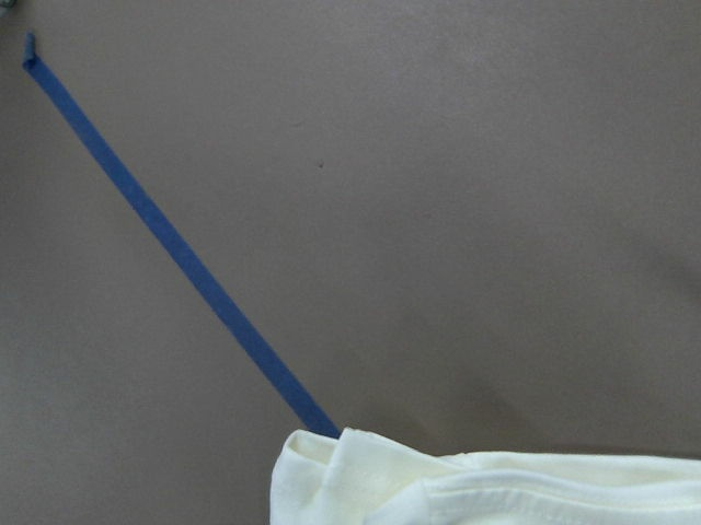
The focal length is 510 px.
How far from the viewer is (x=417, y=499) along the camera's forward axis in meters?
0.17

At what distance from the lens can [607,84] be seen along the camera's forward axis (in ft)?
0.60

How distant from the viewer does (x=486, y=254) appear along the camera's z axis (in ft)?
0.63

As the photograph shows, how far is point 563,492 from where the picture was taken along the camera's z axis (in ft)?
0.56

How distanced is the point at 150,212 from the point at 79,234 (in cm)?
4.2

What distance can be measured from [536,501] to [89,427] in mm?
201

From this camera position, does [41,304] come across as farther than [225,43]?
Yes

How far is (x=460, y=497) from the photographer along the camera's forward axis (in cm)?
17.1

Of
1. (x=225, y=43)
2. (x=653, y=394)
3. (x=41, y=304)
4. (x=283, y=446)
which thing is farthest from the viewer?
(x=41, y=304)

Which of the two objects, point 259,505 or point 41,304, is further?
point 41,304

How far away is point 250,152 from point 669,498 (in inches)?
8.02

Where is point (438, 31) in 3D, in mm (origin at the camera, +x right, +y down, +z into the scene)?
(35, -93, 204)

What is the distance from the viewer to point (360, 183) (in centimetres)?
21.0

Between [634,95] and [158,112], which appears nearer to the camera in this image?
[634,95]

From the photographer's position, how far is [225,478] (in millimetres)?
220

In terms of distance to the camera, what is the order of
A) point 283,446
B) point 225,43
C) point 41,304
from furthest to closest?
point 41,304 → point 225,43 → point 283,446

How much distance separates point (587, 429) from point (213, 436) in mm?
152

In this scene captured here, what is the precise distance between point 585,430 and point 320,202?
13.3 cm

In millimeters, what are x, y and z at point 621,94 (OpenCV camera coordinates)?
(98, -60, 183)

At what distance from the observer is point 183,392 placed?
22.8cm

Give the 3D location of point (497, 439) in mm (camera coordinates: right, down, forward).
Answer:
(54, 66, 187)

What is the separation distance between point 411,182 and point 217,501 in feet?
0.53

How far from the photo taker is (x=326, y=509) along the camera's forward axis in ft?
0.62
